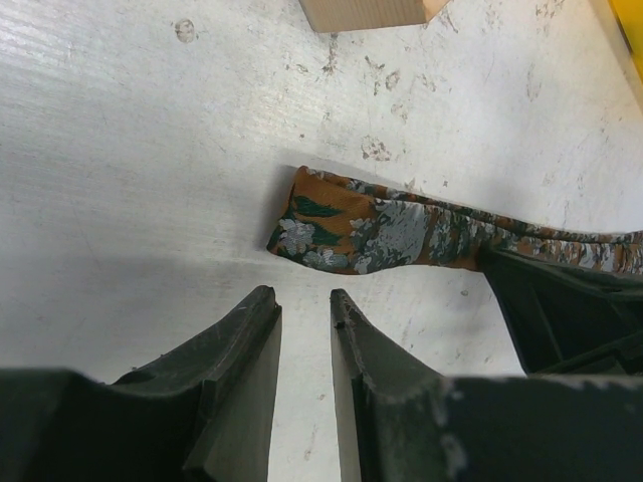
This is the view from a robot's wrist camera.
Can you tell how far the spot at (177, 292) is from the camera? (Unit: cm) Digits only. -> 15.9
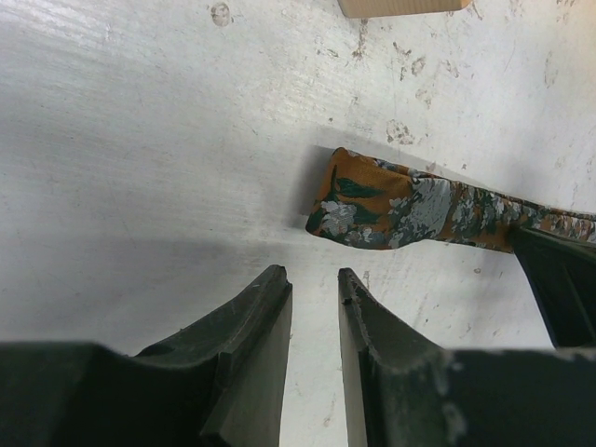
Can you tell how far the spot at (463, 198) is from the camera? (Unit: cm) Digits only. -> 21.1
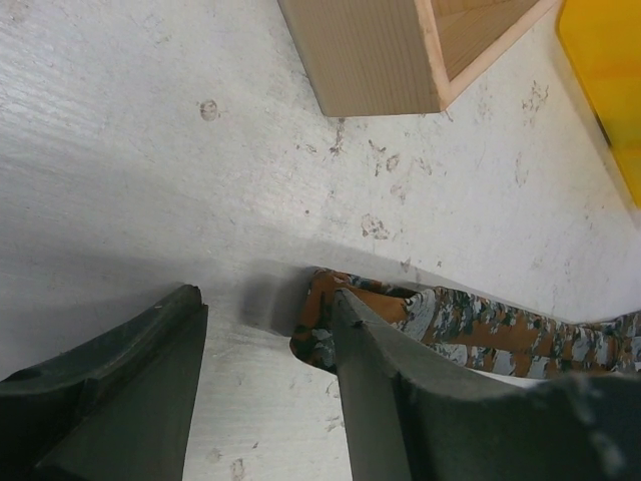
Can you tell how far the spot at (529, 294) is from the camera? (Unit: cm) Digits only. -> 36.0
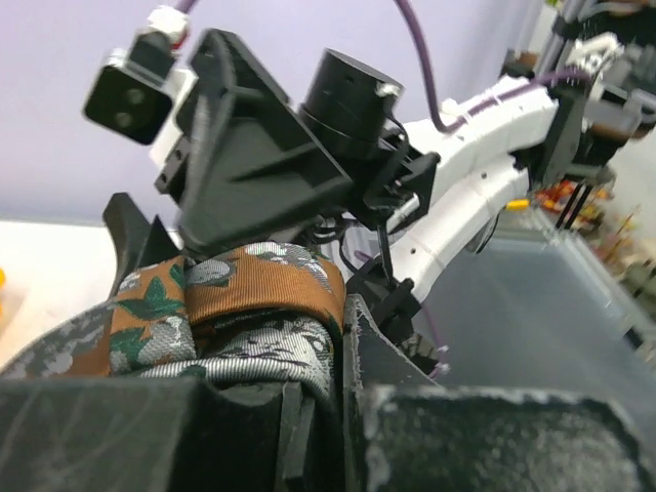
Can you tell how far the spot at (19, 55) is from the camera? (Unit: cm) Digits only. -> 60.8
